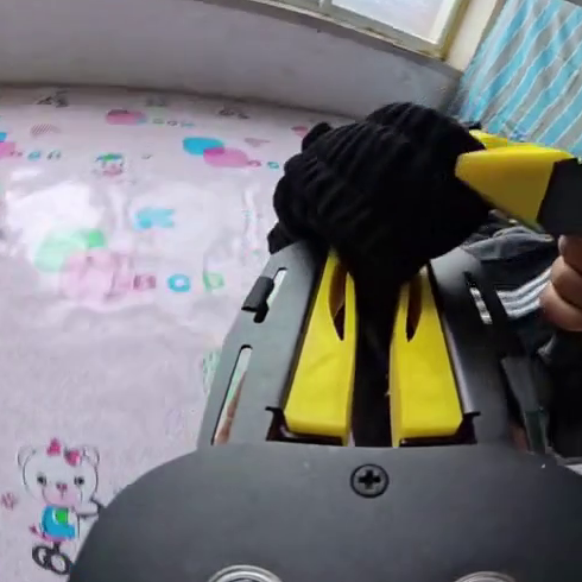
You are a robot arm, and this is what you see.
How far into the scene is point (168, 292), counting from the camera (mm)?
638 mm

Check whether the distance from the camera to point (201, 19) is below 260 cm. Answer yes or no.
yes

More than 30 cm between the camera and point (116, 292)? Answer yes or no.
yes

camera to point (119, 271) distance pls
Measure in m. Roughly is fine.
0.64 m

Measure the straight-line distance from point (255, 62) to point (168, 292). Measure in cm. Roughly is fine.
130 cm

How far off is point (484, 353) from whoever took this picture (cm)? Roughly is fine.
7 cm

